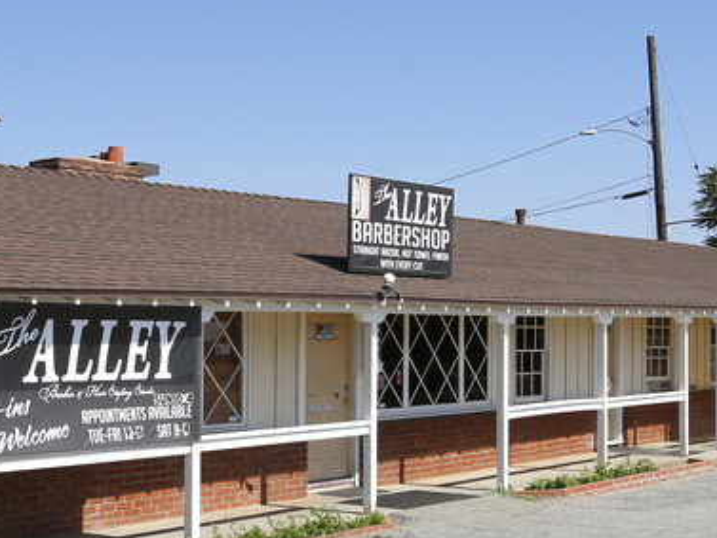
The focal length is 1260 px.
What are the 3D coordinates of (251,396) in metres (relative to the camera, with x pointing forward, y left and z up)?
(14.05, 1.20, -1.43)

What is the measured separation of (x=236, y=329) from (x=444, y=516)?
3141 millimetres

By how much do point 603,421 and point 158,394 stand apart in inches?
367

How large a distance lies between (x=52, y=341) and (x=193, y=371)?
166 cm

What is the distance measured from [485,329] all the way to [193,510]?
7.67 meters

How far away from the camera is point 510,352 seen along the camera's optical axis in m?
18.7

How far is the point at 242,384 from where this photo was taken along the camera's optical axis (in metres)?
13.9

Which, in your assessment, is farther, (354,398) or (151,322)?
(354,398)

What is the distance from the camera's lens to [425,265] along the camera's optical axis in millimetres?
15532

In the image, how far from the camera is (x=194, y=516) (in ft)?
38.4

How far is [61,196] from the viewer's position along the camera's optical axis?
14.4m

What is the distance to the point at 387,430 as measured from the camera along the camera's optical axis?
1656cm

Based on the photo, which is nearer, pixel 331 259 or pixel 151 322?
pixel 151 322

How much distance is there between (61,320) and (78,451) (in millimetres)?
1114

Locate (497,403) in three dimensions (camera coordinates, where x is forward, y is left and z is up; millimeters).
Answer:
(17104, -1835, -1810)

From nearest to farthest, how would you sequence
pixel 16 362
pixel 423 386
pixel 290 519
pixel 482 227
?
pixel 16 362 → pixel 290 519 → pixel 423 386 → pixel 482 227

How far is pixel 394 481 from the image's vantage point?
1680cm

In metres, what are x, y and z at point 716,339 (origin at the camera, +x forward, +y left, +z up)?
(21.93, -5.96, -1.19)

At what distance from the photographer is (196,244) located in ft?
45.4

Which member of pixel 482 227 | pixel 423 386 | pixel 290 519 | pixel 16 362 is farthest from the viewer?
pixel 482 227

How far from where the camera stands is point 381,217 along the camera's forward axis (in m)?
14.8

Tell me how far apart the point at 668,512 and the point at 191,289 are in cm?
684

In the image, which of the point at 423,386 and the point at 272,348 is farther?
the point at 423,386
